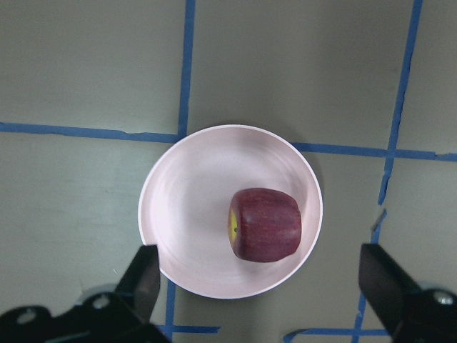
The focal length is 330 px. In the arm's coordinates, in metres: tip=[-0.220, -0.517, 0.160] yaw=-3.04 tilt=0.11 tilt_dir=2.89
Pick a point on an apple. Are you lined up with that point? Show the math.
Apple: at (264, 214)
Where the gripper would land: (228, 158)
Offset right in the picture ≈ 0.028 m
Offset up in the picture ≈ -0.040 m
Picture right, in the arm's axes = (cos(yaw), sin(yaw)) = (cos(-3.04), sin(-3.04)) = (-0.995, -0.101)
Picture up, in the arm's axes = (-sin(yaw), cos(yaw)) = (0.101, -0.995)
Move = offset right × picture right + offset up × picture up = 0.028 × (-0.995, -0.101) + (-0.040) × (0.101, -0.995) = (-0.032, 0.037) m
New position = tip + move = (-0.220, -0.517) + (-0.032, 0.037) = (-0.252, -0.480) m
Distance to move = √((-0.032)² + 0.037²) = 0.049 m
Lined up (within 0.02 m)? 0.049 ≥ 0.02, so no
